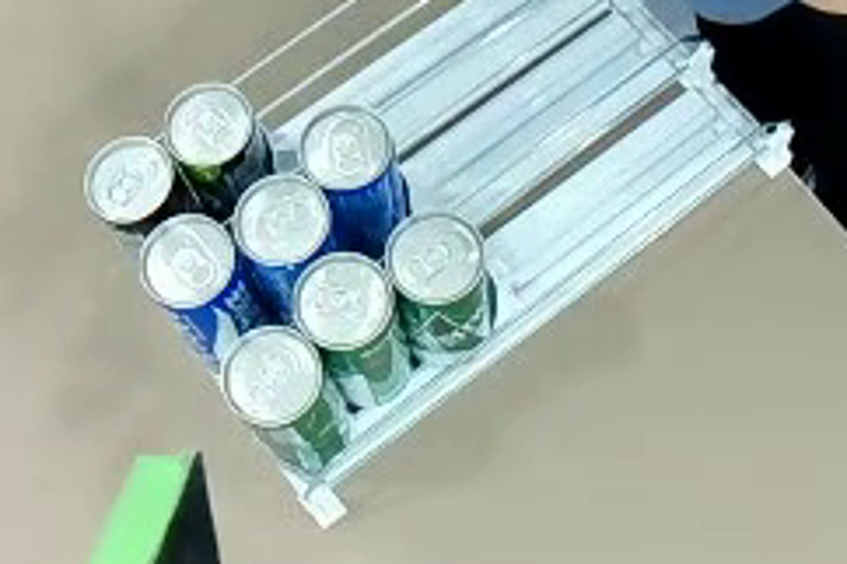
Let me know the depth of the green can at <278, 390>. Give it in cm. Just the number.
Answer: 61.2
How much is the width of the green can at <278, 390>? Give it in cm. Just the number.
Answer: 4.8
